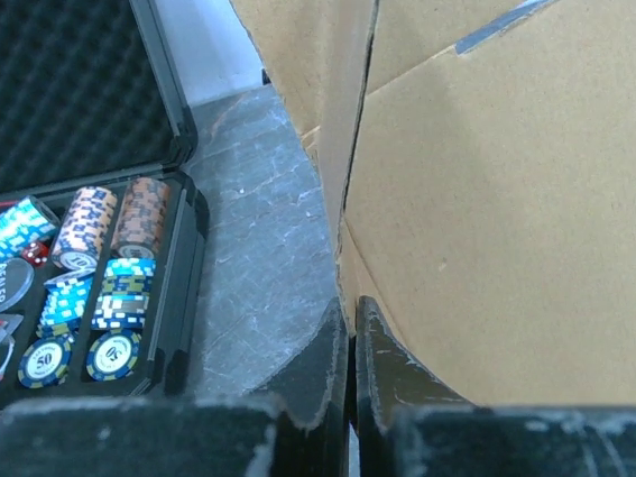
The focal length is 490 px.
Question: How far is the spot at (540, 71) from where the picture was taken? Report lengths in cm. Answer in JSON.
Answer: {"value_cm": 16.5}

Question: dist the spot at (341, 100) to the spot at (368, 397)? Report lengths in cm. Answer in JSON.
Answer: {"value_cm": 9.9}

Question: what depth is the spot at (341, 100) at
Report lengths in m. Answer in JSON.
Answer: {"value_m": 0.148}

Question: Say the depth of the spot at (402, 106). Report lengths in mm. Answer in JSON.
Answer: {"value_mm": 158}

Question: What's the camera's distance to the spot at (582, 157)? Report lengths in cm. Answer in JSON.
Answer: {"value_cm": 18.3}

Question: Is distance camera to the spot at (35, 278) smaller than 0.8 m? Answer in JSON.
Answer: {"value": true}

